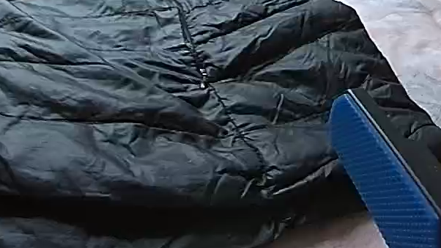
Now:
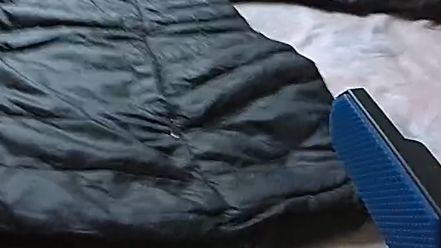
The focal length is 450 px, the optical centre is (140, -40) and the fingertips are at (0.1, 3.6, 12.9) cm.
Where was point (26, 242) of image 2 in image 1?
[29, 207]
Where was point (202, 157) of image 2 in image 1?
[235, 110]
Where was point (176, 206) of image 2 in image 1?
[208, 165]
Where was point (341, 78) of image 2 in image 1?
[379, 30]
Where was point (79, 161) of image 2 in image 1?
[94, 111]
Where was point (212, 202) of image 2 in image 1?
[248, 161]
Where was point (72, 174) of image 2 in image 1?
[86, 126]
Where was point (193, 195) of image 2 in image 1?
[226, 153]
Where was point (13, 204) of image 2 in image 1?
[15, 161]
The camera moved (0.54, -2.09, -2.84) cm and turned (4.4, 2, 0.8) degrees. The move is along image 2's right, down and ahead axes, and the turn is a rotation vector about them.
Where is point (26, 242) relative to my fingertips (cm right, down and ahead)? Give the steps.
Match in image 1: (29, 207)
Lens distortion: too large to triangulate
Depth ≈ 15.8 cm
Right of the camera ≈ -4.8 cm
Down from the camera ≈ 11.9 cm
From the fingertips = (right, down, depth) − fingertips = (-4.8, 11.9, 15.8) − (0.1, 3.6, 12.9) = (-4.9, 8.3, 2.9) cm
Is that point where the fingertips would close? no
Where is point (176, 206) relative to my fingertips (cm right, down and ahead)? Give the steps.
Match in image 1: (208, 165)
Lens distortion: large, but it has little effect on this depth
With the camera's turn undone = (208, 165) rotated by (-4.4, -2, -0.8) degrees = (198, 206)
Disparity in x = 198 − 176 = 22 px
Pixels from centre = 198 − 140 = 58 px
Depth = (focal length × move right − pixels from centre × move ahead) ÷ disparity = (450 × 0.54 − 58 × (-2.84)) ÷ 22 = (243 − (-164.72)) ÷ 22 = 407.72 ÷ 22 = 18.5 cm
Right of the camera ≈ 1.7 cm
Down from the camera ≈ 11.3 cm
From the fingertips = (right, down, depth) − fingertips = (1.7, 11.3, 18.5) − (0.1, 3.6, 12.9) = (1.6, 7.7, 5.6) cm
Is that point where the fingertips would close? no
